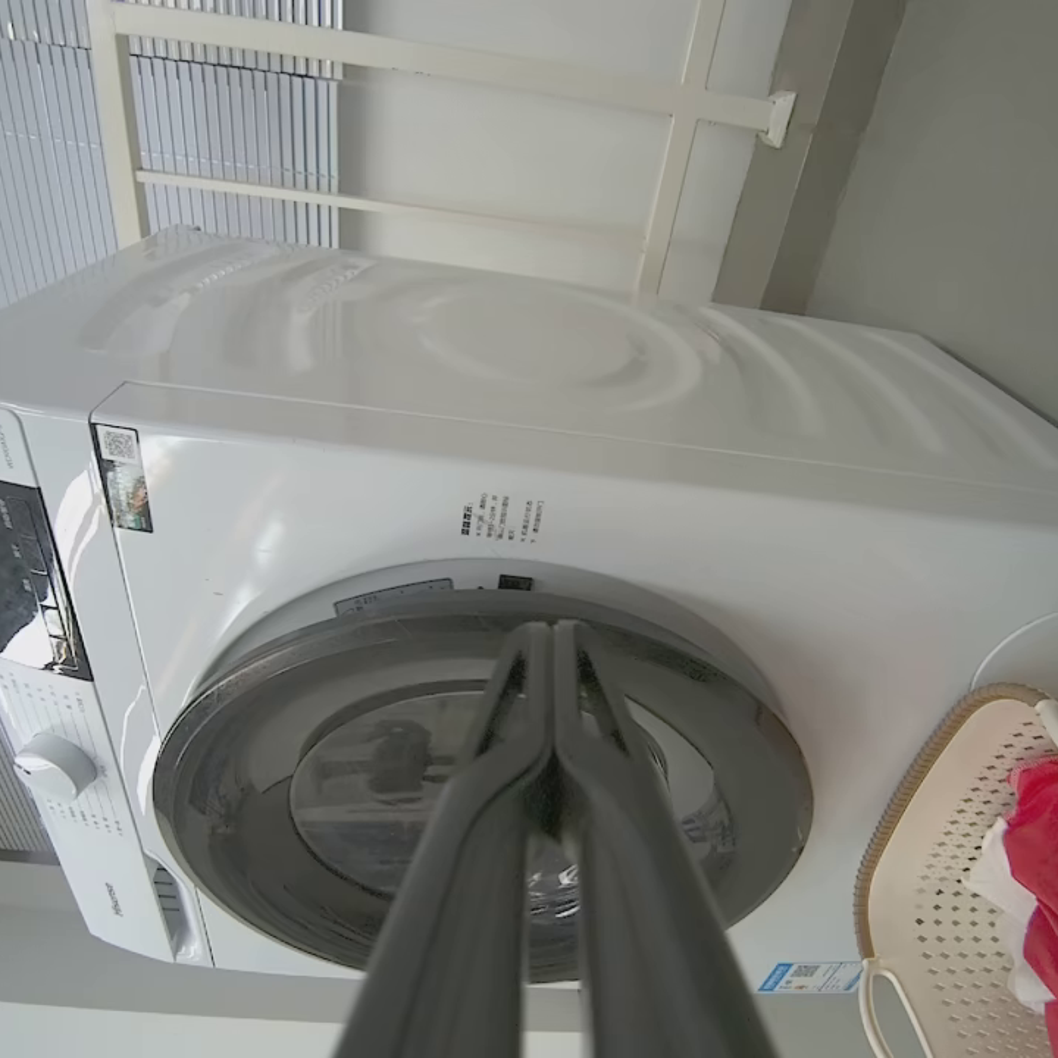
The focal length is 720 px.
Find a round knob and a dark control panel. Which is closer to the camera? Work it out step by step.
Round knob: pixel (55, 766), depth ≈ 54.7 cm
Dark control panel: pixel (11, 565), depth ≈ 46.2 cm
Comparison: 46.2 < 54.7
Closer: dark control panel
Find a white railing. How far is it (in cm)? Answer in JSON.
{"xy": [678, 112], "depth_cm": 105.4}
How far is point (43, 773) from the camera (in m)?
0.548
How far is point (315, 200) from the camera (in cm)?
117.4
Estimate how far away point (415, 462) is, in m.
0.406
